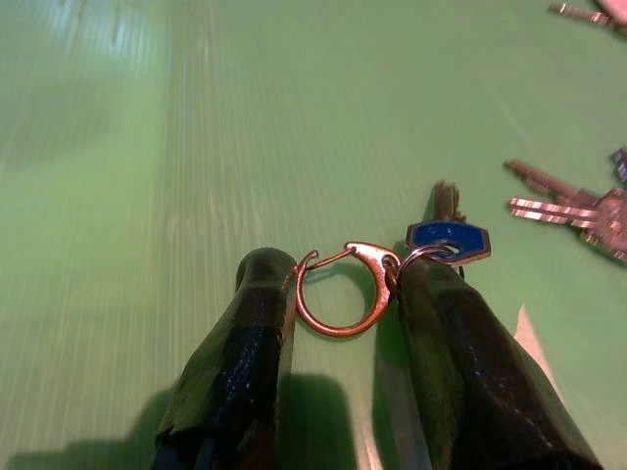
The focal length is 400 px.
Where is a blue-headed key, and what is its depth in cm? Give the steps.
Pixel: (447, 229)
Opposite edges: (432, 217), (489, 254)
Span in the image = √((489 − 432)² + (254 − 217)²) = 68 px
Real span ≈ 1.9 cm
Distance from the camera = focal length × real span / span in the image = 400 × 1.9 / 68 = 11.2 cm
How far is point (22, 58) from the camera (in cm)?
17.7
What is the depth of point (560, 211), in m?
0.14
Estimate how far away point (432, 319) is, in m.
0.07
